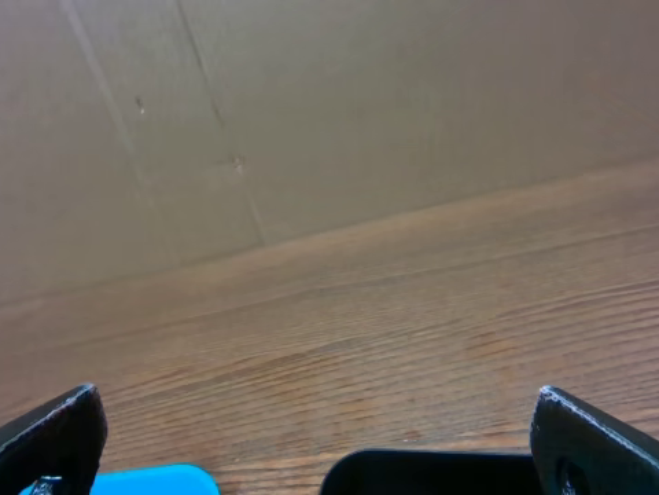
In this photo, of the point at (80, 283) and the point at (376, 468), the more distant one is the point at (80, 283).
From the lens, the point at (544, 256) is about 448 millimetres away.
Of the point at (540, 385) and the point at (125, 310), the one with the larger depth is the point at (125, 310).
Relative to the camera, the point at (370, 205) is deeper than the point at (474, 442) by 341 millimetres.
